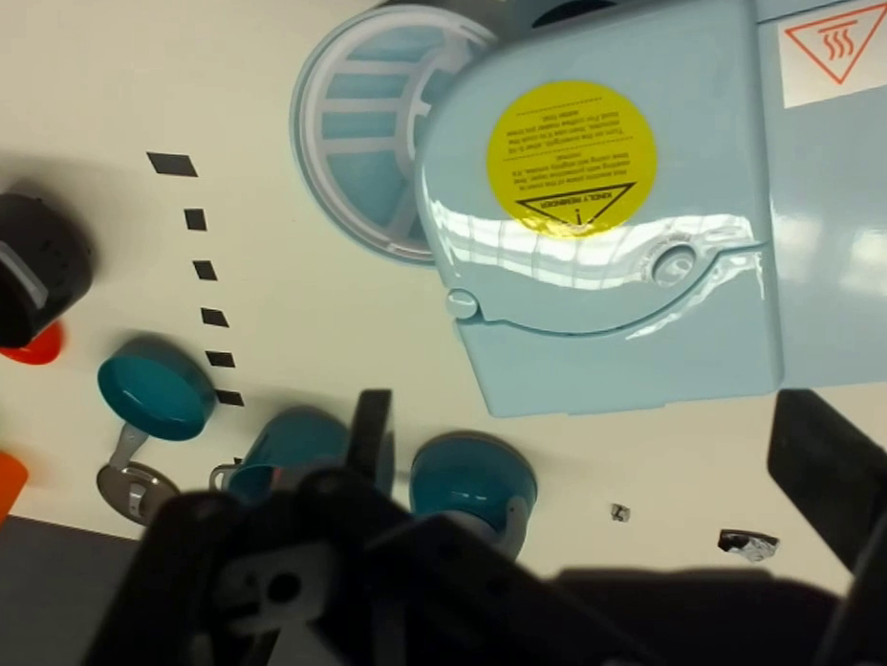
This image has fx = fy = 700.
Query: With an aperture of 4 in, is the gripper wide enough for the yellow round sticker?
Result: Yes
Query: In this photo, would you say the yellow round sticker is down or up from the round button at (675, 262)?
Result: up
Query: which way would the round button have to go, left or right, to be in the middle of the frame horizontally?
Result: left
